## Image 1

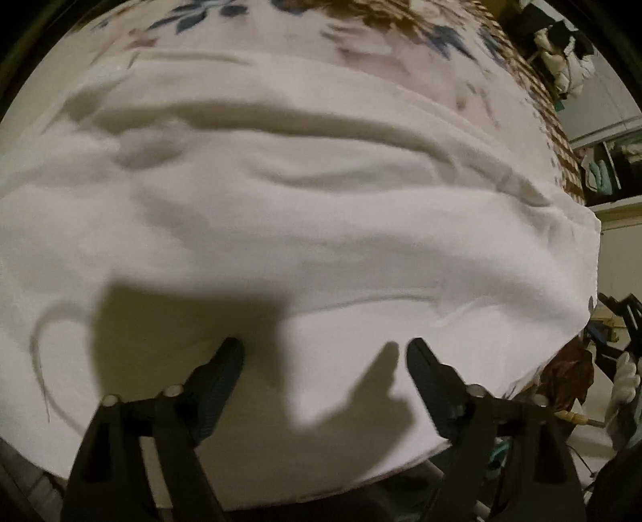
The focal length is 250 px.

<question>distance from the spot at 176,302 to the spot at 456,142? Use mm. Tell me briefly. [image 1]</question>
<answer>About 170 millimetres apart.</answer>
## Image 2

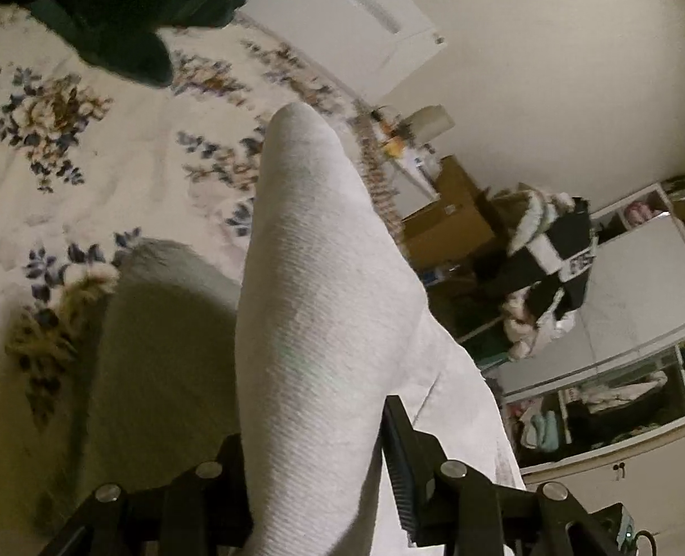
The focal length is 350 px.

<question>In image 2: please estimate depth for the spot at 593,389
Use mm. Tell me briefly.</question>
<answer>1954 millimetres from the camera.</answer>
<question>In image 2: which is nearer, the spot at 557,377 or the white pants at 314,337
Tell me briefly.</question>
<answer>The white pants at 314,337, it seems.</answer>
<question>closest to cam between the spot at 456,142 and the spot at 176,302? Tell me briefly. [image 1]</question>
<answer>The spot at 176,302 is in front.</answer>
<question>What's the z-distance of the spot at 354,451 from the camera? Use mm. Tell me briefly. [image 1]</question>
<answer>Somewhere near 115 millimetres.</answer>
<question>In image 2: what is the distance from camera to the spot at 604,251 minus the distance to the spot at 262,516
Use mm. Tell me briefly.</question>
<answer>2139 millimetres.</answer>
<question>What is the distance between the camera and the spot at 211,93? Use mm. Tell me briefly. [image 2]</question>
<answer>That's 617 millimetres.</answer>
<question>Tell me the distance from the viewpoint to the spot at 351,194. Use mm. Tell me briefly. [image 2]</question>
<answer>Close to 122 millimetres.</answer>
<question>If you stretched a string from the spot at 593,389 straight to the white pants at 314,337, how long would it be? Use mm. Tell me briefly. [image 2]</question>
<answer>Looks like 2744 millimetres.</answer>
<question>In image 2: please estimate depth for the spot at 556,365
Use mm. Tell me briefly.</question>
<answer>About 2208 millimetres from the camera.</answer>
